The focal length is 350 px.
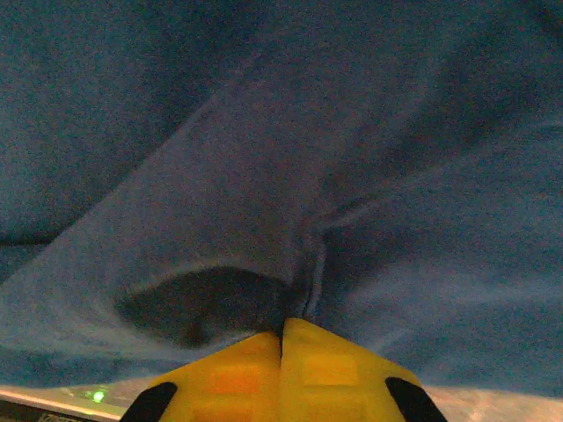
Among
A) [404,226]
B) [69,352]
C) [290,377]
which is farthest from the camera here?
[69,352]

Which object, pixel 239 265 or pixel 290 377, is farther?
pixel 239 265

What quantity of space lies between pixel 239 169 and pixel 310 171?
0.056 feet

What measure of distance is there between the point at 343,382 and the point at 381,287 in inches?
1.46

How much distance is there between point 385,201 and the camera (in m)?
0.086

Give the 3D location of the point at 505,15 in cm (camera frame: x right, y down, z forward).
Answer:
(4.2, -3.6, 6.3)

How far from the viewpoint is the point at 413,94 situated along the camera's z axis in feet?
0.233

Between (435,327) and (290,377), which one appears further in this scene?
(435,327)

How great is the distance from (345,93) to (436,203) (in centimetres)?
3.7

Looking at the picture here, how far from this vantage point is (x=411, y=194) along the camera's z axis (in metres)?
0.084

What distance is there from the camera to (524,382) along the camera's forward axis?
0.118m

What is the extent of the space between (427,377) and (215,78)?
0.123 meters

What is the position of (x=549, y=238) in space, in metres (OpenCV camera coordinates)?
(0.068, 0.007, 0.086)

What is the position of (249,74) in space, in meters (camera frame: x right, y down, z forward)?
(-0.006, -0.029, 0.073)

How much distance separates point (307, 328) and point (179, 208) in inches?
1.76

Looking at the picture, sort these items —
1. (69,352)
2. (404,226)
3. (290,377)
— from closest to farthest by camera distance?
(290,377)
(404,226)
(69,352)

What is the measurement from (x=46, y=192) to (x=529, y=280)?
13.8 cm

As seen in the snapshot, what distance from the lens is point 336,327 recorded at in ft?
0.370

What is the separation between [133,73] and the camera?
0.254 feet

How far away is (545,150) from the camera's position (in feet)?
0.246

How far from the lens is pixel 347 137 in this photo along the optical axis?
77mm

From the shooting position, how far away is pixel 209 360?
7.4 centimetres

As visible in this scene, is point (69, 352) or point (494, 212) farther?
point (69, 352)
